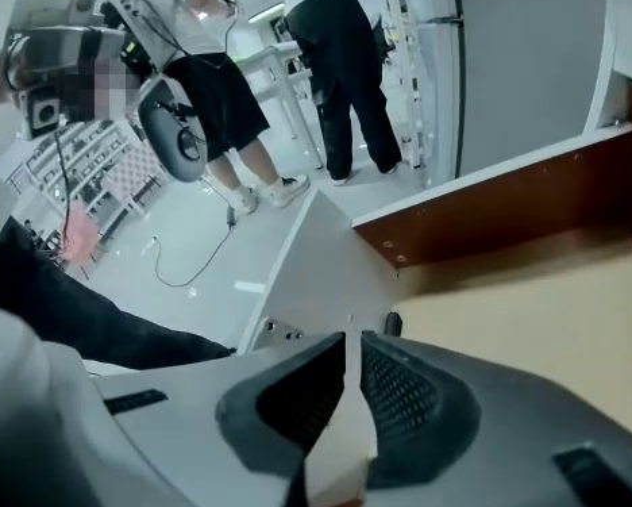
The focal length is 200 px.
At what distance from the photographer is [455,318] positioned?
0.547 feet

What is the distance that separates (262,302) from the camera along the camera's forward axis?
0.153 meters

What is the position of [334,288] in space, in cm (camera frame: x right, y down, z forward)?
(1.6, 3.3, 18.9)

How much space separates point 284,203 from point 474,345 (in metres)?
1.123

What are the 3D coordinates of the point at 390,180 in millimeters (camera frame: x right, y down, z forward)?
(386, -382, 971)

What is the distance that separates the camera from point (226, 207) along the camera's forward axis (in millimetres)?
1449

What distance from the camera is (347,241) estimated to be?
0.212 meters

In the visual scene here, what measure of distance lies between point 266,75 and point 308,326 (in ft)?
4.007

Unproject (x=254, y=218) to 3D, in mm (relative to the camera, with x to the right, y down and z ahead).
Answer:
(-377, -208, 1232)

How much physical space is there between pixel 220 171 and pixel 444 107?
106.3 cm

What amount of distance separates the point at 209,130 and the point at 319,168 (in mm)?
715

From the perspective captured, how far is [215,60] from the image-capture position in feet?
1.878

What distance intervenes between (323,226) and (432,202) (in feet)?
0.345

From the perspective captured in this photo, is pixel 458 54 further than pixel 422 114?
No

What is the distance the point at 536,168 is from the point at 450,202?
74 mm

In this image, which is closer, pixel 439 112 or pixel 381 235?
pixel 381 235

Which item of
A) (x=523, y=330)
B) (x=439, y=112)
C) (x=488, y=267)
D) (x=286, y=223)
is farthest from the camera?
(x=286, y=223)

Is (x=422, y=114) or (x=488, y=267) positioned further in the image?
(x=422, y=114)

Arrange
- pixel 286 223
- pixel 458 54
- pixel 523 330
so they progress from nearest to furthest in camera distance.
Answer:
pixel 523 330
pixel 458 54
pixel 286 223

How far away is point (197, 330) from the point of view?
946mm

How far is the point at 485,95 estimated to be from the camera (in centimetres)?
26.1

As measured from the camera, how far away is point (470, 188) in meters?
0.126

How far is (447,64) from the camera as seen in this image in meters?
0.250
